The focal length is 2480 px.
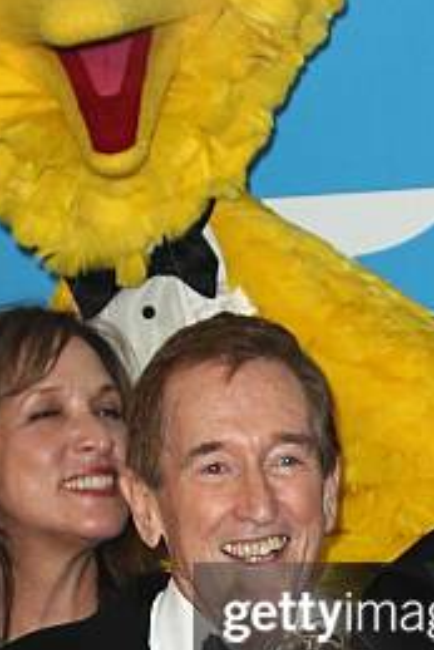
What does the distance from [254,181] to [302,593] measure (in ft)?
3.68

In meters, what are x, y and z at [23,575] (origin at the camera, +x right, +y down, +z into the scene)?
(-0.24, 0.31, 3.08)

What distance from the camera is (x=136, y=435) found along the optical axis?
2.44 m

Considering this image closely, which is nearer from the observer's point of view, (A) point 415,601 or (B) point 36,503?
(A) point 415,601

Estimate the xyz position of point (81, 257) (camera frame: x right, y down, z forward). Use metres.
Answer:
(-0.18, -0.09, 3.24)

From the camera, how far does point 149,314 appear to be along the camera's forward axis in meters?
3.25

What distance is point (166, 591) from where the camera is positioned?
8.04 ft

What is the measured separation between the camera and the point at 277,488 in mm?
2372

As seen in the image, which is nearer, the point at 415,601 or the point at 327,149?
the point at 415,601

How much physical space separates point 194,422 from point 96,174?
0.92 m

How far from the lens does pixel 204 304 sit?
326cm

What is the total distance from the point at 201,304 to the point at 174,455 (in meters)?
0.88

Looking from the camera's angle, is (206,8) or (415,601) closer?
(415,601)

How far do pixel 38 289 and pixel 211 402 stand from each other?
1.14 metres

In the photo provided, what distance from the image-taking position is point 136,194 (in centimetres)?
324

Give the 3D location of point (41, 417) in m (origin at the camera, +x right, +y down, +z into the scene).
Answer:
(-0.22, 0.11, 3.07)

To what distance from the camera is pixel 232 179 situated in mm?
3255

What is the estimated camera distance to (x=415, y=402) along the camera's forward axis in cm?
313

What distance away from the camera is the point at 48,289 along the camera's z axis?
348 centimetres

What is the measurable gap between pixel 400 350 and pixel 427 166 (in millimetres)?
270

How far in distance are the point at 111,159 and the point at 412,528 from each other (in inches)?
24.1
